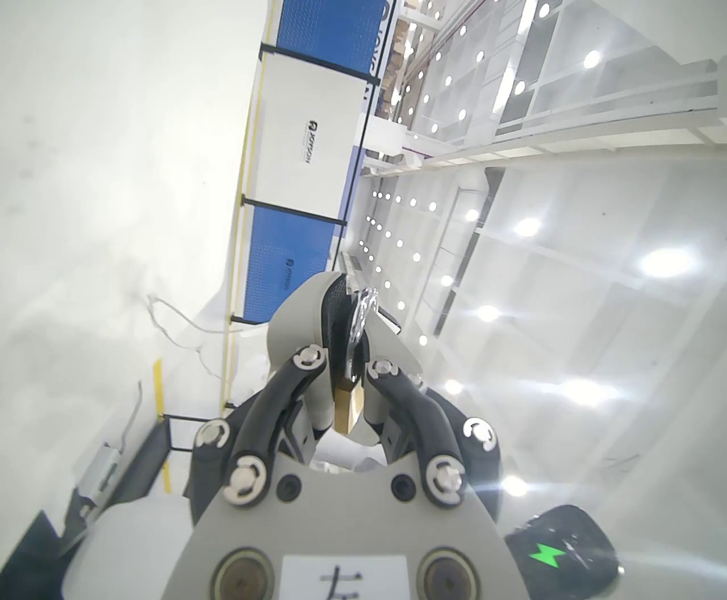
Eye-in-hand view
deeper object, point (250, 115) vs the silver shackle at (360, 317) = point (250, 115)
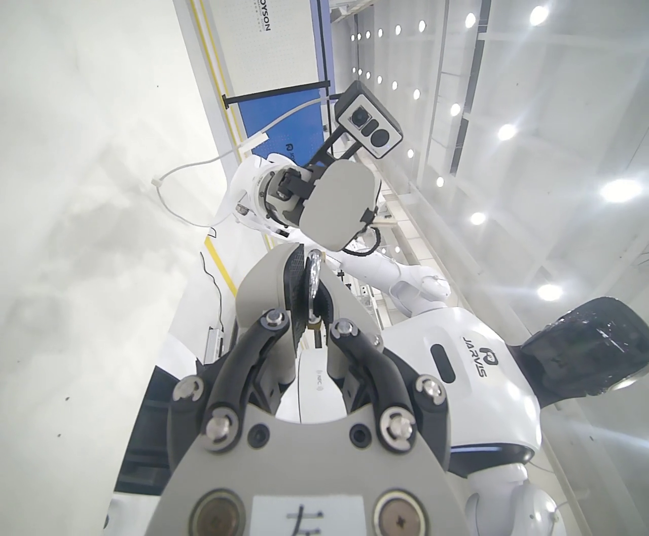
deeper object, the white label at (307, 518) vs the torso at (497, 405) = the torso
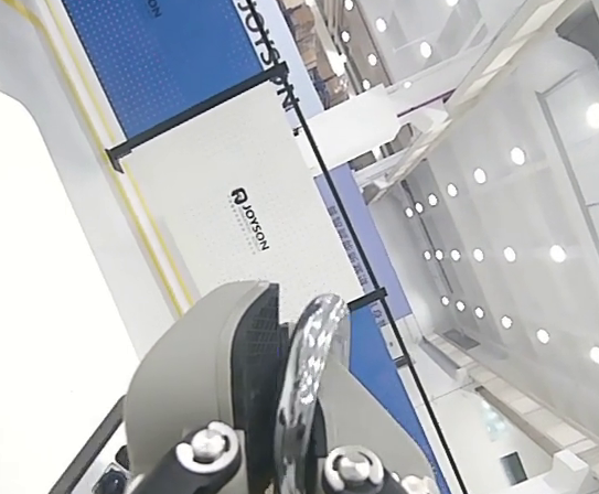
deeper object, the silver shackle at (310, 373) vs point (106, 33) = point (106, 33)
